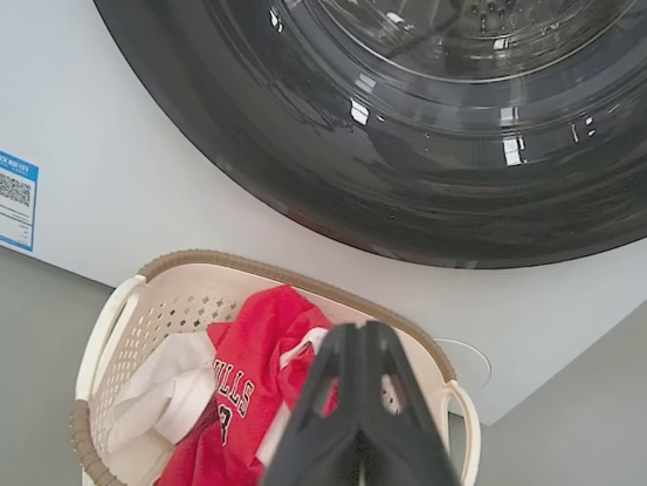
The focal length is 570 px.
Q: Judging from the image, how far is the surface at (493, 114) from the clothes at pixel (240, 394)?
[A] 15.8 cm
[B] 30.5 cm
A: B
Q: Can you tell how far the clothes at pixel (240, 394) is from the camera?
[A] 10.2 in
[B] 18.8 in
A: B
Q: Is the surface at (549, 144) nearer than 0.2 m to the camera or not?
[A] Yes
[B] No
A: B
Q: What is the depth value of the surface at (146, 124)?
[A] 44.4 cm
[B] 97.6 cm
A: A
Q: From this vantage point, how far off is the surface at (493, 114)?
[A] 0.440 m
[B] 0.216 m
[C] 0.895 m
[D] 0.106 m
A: A
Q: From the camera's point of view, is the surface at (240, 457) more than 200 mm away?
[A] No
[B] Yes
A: B
